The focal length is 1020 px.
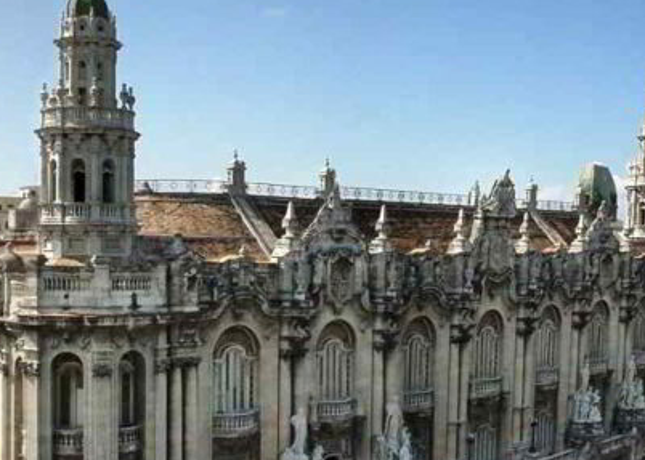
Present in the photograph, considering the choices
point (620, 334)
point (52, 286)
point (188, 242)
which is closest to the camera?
point (52, 286)

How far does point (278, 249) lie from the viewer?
168ft

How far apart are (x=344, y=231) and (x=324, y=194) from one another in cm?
1227

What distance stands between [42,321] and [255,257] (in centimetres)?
1687

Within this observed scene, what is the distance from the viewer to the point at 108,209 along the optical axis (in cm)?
4684

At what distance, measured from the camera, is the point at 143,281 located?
44.6 m

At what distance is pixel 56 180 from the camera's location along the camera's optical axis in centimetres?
4670

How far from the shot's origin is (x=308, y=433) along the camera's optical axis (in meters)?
52.1

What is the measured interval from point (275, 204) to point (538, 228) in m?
26.8

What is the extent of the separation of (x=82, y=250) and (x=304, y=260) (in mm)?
11287

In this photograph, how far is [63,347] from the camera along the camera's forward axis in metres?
42.5

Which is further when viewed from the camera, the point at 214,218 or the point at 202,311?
the point at 214,218

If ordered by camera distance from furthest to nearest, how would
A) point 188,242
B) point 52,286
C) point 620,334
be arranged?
point 620,334 → point 188,242 → point 52,286

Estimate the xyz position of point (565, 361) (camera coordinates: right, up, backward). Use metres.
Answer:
(16.48, -9.04, -71.41)

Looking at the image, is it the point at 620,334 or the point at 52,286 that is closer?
the point at 52,286

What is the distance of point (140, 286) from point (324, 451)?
15.0m

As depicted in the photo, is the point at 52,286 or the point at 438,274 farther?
the point at 438,274

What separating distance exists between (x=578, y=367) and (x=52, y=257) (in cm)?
4120

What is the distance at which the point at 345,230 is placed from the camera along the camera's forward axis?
2108 inches

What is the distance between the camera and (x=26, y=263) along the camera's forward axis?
42.4 metres

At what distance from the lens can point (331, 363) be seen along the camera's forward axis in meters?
53.6

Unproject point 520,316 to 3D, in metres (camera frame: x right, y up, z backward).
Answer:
(12.50, -5.55, -66.35)

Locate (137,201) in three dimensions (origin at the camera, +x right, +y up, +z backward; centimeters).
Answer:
(-1096, 174, -5992)
